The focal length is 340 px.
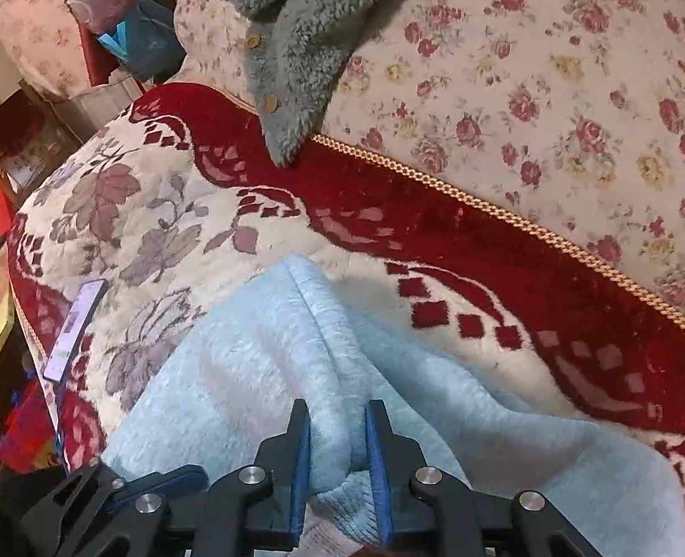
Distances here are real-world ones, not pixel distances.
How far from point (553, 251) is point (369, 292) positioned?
16.7cm

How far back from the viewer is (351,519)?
9.4cm

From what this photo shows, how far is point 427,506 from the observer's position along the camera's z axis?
0.212 ft

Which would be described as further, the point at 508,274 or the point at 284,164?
the point at 284,164

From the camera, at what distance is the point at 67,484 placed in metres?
0.11

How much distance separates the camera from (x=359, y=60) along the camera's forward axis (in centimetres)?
33.6

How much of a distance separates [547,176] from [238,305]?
26.0 cm

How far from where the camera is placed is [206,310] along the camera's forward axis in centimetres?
29.3

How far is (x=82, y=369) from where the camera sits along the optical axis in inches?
11.83

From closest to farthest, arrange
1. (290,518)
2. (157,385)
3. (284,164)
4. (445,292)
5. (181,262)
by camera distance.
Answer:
(290,518) → (157,385) → (445,292) → (181,262) → (284,164)

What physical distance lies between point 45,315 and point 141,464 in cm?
42.4

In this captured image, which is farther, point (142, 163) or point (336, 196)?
point (142, 163)

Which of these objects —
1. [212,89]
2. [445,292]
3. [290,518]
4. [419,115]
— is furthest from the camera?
[212,89]

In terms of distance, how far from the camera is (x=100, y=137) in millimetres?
539

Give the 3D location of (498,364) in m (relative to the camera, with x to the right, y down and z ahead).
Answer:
(0.112, 0.058, 0.219)

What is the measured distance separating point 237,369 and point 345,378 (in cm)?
6.0

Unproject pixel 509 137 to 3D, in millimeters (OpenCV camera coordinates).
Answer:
(145, -127, 255)

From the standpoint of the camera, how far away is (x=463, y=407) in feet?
0.48

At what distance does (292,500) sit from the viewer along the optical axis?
0.07 meters

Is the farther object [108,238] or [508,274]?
[108,238]

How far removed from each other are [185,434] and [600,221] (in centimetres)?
33.2

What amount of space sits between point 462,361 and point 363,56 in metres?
0.34

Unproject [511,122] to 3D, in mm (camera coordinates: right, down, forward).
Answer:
(145, -140, 249)
